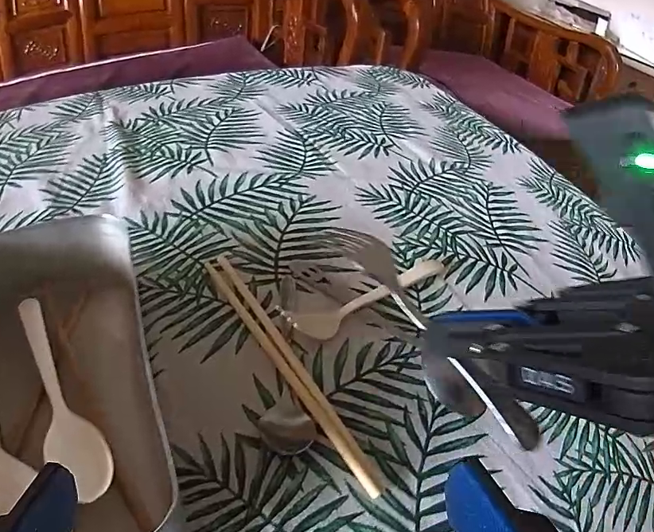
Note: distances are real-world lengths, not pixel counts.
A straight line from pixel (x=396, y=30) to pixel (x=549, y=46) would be 654 mm long.
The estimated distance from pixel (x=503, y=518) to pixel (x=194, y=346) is 218 mm.
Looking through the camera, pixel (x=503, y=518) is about 89 mm away.
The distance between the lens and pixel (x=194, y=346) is 274 mm.
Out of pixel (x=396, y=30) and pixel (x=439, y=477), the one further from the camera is pixel (x=396, y=30).
